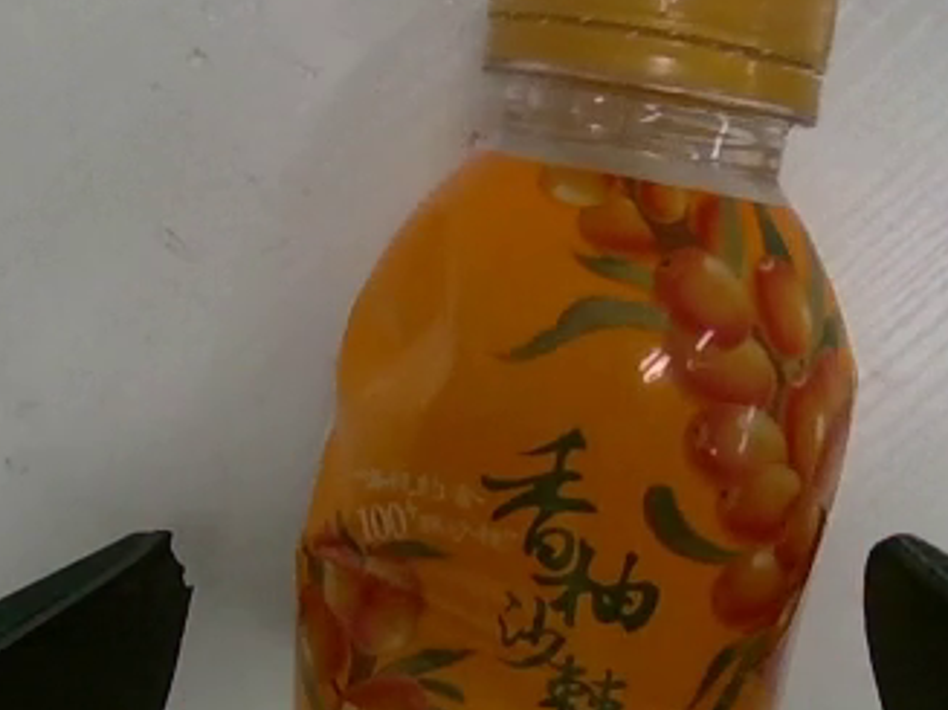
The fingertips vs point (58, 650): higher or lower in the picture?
Higher.
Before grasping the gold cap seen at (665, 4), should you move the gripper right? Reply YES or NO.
YES.
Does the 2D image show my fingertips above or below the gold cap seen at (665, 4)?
Below.
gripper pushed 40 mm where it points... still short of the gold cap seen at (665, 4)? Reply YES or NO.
NO.
